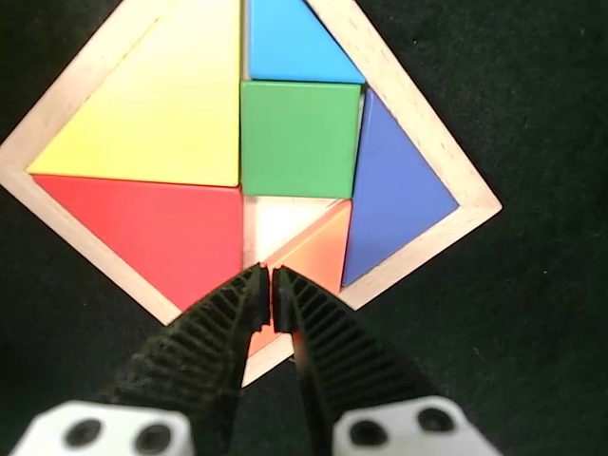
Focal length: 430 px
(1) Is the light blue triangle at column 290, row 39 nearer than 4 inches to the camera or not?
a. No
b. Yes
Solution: a
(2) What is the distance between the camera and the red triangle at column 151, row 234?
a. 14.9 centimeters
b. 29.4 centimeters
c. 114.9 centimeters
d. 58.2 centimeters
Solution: a
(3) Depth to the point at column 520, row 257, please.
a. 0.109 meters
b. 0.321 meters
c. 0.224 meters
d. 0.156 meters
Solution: d
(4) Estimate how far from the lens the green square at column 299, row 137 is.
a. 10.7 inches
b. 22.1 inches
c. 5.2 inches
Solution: c
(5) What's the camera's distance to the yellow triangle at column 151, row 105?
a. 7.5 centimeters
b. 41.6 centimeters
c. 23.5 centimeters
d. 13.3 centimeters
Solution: d
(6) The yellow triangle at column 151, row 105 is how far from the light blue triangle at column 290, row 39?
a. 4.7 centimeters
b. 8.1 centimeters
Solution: a
